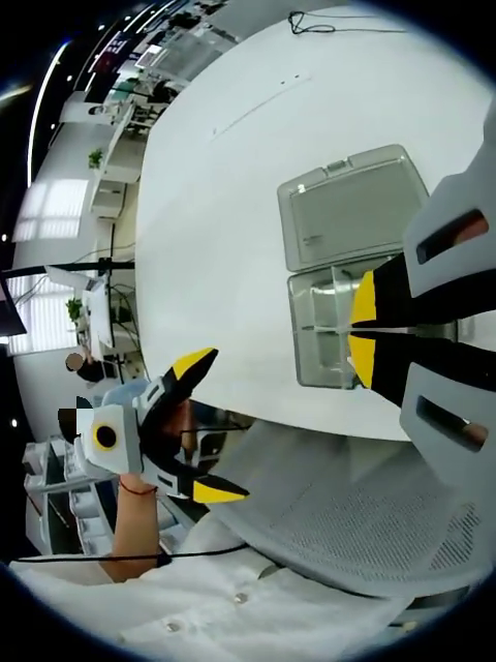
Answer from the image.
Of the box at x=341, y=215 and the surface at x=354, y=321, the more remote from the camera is the box at x=341, y=215.
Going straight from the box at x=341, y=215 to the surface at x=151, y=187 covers 68.0 centimetres.
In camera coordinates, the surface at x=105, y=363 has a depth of 267.0 centimetres.
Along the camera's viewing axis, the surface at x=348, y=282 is 20.9 centimetres out.
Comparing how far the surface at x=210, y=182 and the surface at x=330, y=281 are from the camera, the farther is the surface at x=210, y=182.
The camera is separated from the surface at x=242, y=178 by 30.0 centimetres.
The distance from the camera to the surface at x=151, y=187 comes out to 56.5 centimetres.
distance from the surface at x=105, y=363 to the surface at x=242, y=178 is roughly 328.1 centimetres
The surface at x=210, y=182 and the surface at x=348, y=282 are 33.8 centimetres apart.
